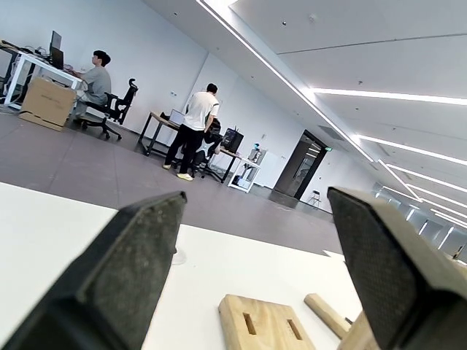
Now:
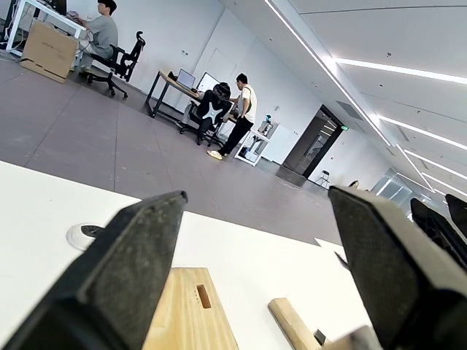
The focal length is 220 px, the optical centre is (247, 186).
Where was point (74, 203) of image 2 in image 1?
hidden
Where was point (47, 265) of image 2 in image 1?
hidden
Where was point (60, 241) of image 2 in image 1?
hidden
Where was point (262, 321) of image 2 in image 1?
[301, 314]
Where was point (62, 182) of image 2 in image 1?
hidden
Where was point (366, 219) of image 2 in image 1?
on the gripper
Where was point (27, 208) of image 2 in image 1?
hidden
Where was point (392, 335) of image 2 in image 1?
on the gripper
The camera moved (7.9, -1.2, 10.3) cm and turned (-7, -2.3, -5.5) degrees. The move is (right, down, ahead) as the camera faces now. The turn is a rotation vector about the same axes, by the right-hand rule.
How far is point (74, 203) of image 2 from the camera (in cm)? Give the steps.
Same point in image 1: hidden, so can't triangulate
Depth by eye: about 32.9 cm
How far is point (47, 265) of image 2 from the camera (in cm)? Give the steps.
Same point in image 1: hidden, so can't triangulate
Depth by eye: about 24.1 cm
